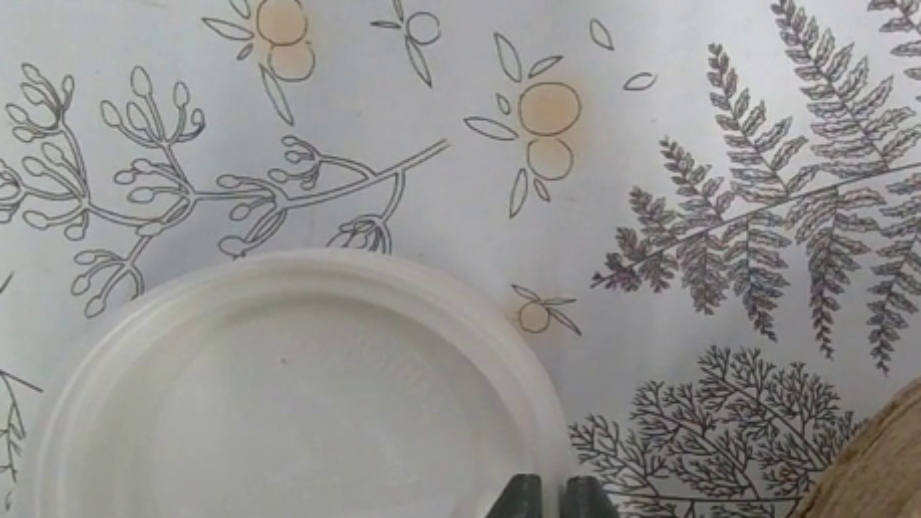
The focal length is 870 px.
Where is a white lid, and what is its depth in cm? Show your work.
Location: (303, 410)
Endpoints: (41, 428), (566, 441)
Apparent size = sqrt((566 - 41)**2 + (441 - 428)**2) = 525 px
Physical size ~ 10.8 cm
Depth = focal length * physical size / apparent size = 870 * 10.8 / 525 = 17.9 cm
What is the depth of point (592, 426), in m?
0.190
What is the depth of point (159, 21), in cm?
17.7
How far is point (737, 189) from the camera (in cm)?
18.1
